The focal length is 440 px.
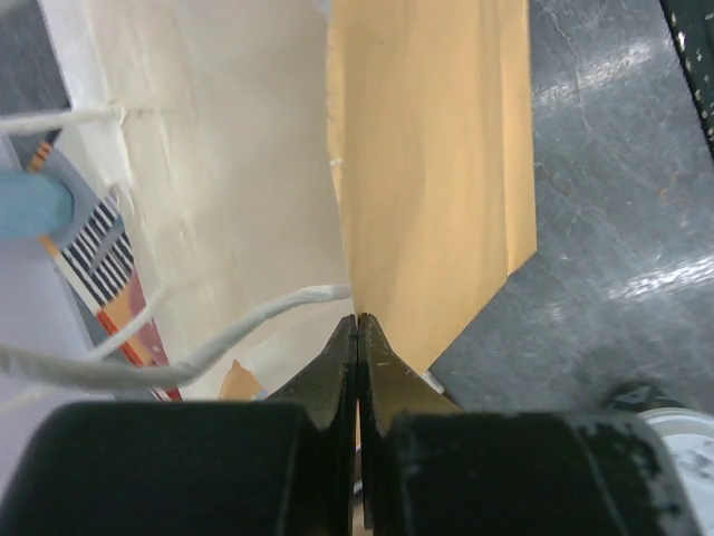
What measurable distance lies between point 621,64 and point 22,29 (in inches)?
26.02

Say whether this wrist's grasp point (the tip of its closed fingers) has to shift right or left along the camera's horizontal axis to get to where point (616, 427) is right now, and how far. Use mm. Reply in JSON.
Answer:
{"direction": "right", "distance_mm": 21}

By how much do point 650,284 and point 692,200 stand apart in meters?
0.073

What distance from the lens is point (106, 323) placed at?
0.550 m

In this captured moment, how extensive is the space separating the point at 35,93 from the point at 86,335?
313mm

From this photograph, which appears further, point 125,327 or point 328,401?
point 125,327

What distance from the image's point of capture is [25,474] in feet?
0.102

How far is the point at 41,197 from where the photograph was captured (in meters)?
0.504

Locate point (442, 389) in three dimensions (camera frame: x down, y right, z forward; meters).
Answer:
(0.117, 0.078, 0.429)

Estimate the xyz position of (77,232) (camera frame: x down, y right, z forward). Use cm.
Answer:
(-4.7, -36.2, 54.8)

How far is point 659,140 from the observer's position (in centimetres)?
34.6

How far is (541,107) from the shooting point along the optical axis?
36.9 centimetres

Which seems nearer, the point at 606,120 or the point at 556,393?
the point at 606,120

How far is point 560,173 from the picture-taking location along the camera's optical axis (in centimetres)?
37.2

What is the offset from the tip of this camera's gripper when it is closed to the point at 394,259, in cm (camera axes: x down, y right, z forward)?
(-2.3, 1.5, 4.5)

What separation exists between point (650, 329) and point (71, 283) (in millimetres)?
654

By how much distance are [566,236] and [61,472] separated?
40.3 cm

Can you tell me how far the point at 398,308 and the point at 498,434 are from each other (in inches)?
6.53

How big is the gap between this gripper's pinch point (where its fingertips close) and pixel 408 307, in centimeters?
6.3

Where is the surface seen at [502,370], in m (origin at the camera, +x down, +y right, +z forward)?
(0.095, 0.132, 0.414)

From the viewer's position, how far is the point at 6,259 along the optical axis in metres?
0.548

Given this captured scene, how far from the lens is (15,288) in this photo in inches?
21.47

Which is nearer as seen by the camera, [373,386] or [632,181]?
[373,386]

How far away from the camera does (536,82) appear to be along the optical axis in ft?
1.204

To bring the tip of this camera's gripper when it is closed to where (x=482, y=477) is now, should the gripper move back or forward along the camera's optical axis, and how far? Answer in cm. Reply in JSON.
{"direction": "back", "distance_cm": 11.9}

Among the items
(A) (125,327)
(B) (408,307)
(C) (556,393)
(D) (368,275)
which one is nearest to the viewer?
(D) (368,275)

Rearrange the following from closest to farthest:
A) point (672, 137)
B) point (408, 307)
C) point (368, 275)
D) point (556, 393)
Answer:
1. point (368, 275)
2. point (408, 307)
3. point (672, 137)
4. point (556, 393)
